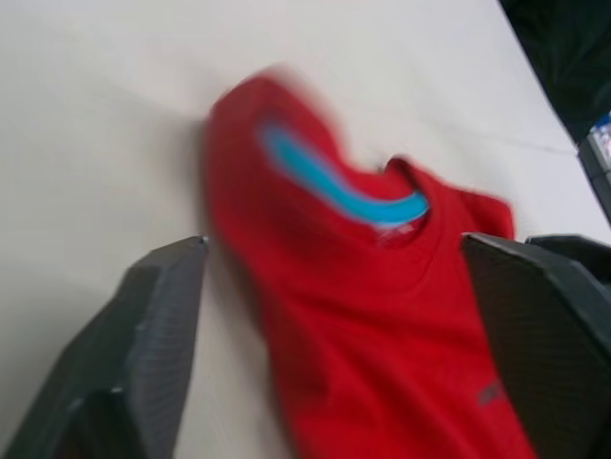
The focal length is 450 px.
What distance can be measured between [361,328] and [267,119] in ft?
0.254

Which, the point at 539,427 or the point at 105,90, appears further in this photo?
the point at 105,90

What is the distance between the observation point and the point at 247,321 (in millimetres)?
137

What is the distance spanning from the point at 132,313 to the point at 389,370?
0.351 feet

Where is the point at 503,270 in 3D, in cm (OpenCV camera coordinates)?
(3.7, 0.8, 8.6)

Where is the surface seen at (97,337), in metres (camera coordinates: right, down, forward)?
(-0.029, 0.015, 0.062)

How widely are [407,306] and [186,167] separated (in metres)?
0.096

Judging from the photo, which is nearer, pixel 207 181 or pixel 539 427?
pixel 539 427

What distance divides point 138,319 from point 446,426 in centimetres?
12.5

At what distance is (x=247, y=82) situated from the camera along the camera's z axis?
0.153 meters

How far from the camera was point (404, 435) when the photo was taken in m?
0.151

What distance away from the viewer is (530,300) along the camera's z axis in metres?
0.077

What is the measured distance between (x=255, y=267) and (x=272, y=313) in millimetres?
15

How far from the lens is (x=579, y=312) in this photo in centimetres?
6.7

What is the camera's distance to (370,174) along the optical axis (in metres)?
0.199

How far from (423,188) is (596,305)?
161mm

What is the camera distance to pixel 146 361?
6.1 centimetres

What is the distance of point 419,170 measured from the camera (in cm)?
23.4

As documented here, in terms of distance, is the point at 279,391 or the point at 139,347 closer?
the point at 139,347

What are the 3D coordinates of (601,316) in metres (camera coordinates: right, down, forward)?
(0.042, 0.012, 0.066)

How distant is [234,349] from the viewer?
13.4 cm
